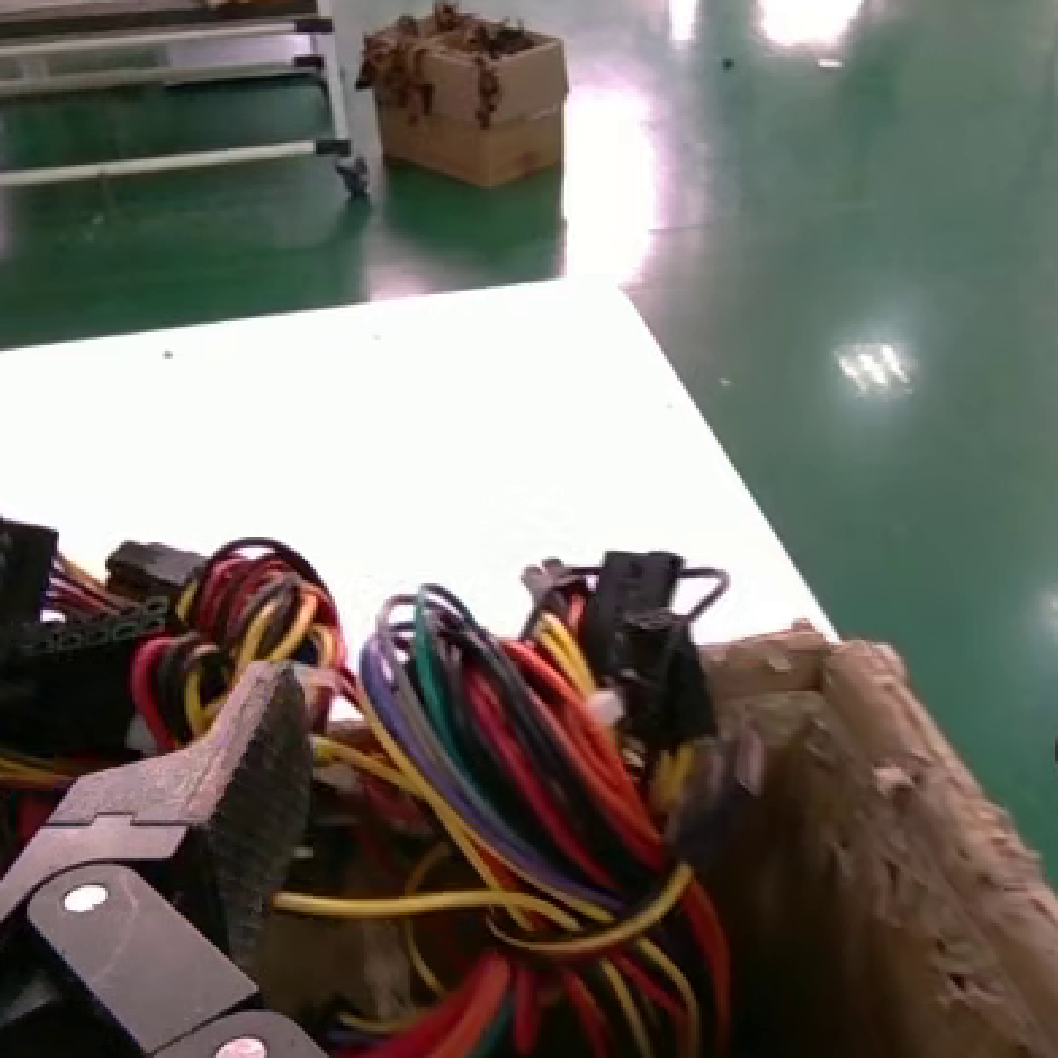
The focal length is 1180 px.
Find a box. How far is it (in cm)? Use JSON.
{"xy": [462, 76], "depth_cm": 273.9}
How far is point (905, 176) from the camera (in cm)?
281.7
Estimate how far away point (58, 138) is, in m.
3.049
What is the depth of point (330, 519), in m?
0.703
